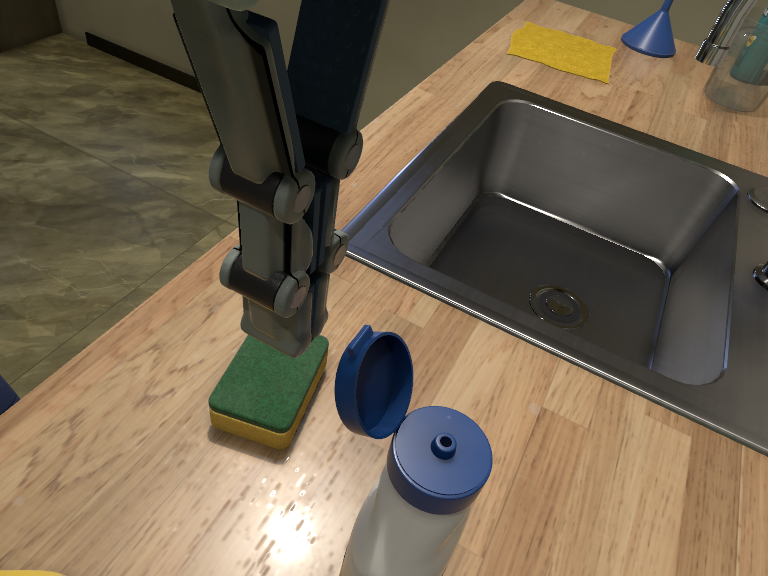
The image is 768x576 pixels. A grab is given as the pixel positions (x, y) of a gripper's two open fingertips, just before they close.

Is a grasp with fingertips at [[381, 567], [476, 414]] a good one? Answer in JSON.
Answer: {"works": true}

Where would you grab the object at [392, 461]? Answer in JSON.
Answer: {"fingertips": [[376, 523], [452, 406]]}

